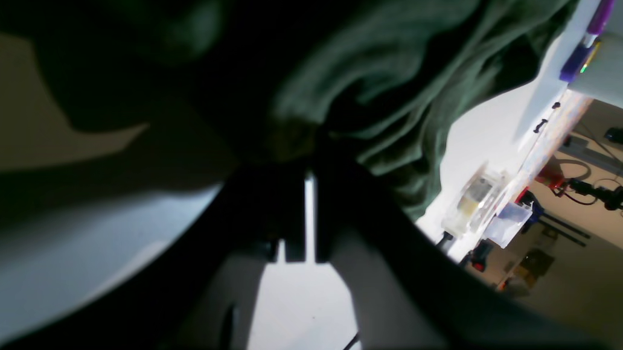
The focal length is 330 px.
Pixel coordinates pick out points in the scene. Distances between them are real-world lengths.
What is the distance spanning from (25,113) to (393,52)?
0.338 ft

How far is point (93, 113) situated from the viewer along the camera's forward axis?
8.0cm

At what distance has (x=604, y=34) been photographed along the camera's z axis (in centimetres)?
48.6

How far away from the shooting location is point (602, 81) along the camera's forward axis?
0.52 m

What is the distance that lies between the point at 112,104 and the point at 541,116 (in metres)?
0.63

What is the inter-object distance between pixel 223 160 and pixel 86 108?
0.04 metres

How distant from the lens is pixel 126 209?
0.10 metres

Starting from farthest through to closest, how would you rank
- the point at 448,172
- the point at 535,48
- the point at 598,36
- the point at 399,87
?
1. the point at 598,36
2. the point at 448,172
3. the point at 535,48
4. the point at 399,87

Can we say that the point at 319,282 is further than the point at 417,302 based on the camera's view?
Yes

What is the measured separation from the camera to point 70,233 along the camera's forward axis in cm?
9.2

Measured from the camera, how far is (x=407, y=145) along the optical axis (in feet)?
0.51

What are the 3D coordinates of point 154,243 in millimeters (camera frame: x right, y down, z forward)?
(-55, 24, 115)

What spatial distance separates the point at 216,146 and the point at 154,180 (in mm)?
22

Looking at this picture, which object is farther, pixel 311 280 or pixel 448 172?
pixel 448 172

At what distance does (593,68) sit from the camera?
0.52m

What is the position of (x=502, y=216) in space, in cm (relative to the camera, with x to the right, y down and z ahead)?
(55.4, 12.1, 97.0)

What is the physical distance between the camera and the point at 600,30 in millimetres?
439

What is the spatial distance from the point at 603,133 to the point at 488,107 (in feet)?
6.23

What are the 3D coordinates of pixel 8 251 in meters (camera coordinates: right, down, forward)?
(-0.078, 0.020, 0.083)

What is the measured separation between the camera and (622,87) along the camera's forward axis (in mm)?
506

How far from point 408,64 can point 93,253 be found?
12.2 cm

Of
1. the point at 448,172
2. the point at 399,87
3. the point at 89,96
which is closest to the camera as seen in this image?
the point at 89,96

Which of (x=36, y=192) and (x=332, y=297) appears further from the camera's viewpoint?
(x=332, y=297)
